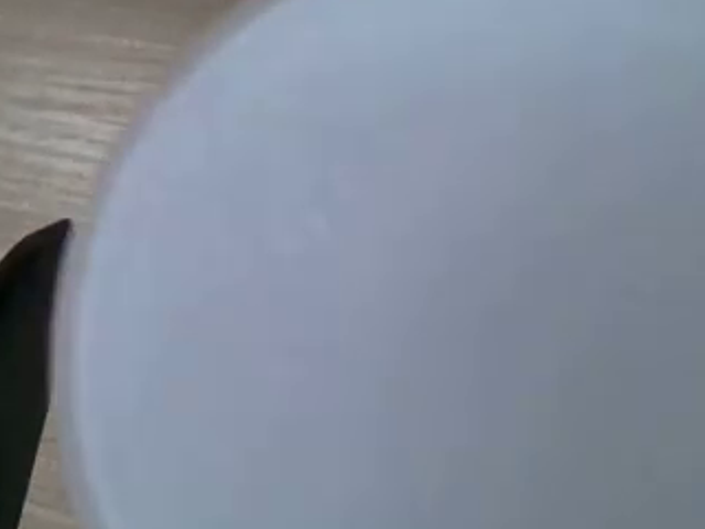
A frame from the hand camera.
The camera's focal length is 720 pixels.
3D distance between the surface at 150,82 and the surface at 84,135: 0.027 m.
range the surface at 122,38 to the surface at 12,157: 0.053 m.
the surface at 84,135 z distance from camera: 0.228 m.
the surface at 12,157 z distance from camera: 0.229 m.
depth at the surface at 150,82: 0.230 m.
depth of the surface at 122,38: 0.234 m.
